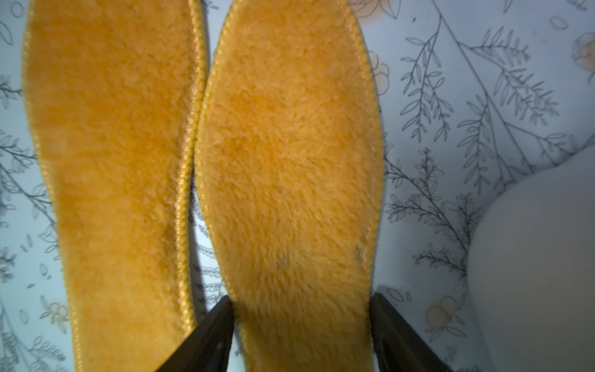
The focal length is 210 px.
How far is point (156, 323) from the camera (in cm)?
9.1
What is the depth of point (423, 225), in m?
0.096
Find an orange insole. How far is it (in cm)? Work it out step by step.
Pixel: (289, 160)
Edge pixels: (196, 186), (382, 186)
Apparent size = 382 − 196 = 186 px
Physical size ≈ 8.3 cm
Depth = focal length × physical size ÷ apparent size = 210 × 8.3 ÷ 186 = 9.4 cm
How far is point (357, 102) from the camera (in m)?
0.092
